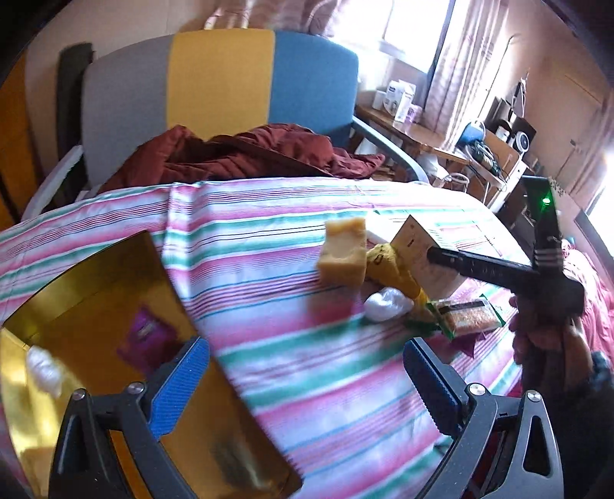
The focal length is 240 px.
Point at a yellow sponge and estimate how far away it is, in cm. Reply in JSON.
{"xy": [342, 264], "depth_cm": 25.2}
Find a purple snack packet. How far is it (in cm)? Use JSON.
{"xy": [152, 344], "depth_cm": 16.6}
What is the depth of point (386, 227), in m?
0.36
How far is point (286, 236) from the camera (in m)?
0.32
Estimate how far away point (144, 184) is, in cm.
38.3
